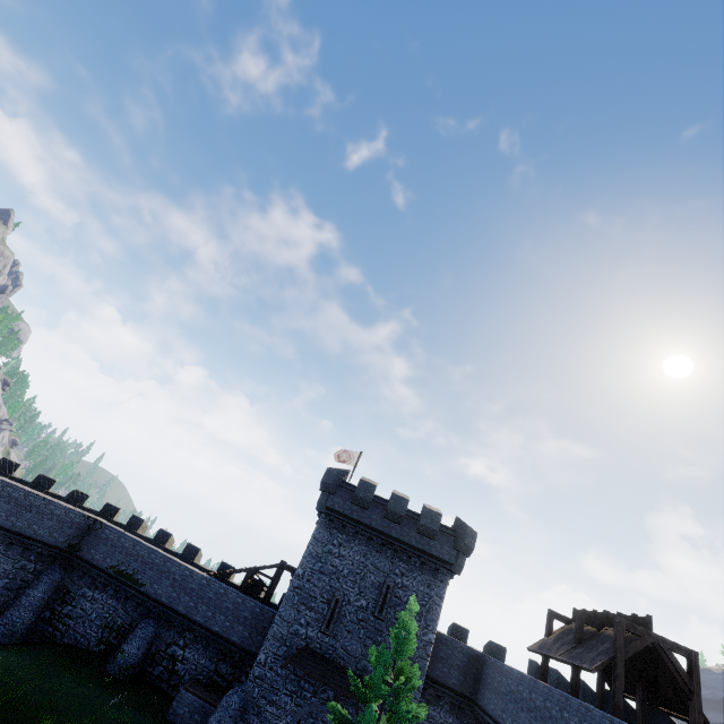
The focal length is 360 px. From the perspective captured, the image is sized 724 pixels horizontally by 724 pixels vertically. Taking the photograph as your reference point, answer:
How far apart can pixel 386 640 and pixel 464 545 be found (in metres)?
7.72

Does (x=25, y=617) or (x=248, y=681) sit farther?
(x=25, y=617)

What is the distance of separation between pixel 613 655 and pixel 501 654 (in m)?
17.4

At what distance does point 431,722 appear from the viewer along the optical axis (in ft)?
75.9

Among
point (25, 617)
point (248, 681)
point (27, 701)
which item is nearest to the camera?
point (27, 701)

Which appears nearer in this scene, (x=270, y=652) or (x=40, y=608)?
(x=270, y=652)

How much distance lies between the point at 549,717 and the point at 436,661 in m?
10.4

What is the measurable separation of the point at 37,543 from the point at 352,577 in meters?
23.2

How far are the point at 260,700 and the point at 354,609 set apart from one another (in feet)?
23.0

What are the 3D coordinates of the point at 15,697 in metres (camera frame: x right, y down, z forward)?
(-16.22, 15.69, 16.94)

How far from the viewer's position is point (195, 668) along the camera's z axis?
24625mm

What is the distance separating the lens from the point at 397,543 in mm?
25438

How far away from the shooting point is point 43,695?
1808 cm

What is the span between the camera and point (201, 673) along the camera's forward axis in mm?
24484

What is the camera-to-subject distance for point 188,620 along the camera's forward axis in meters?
25.7

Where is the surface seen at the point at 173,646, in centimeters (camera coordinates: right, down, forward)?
(-1311, 1980, 2519)

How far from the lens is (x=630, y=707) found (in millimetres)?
17656

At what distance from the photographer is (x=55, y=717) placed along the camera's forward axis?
16.9 meters

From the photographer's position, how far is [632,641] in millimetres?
14797

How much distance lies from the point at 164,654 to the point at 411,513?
768 inches

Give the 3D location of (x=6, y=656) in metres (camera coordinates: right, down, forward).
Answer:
(-20.16, 16.70, 20.52)

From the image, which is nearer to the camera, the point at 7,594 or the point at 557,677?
the point at 557,677

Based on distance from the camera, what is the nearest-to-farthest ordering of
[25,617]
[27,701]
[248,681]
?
[27,701]
[248,681]
[25,617]
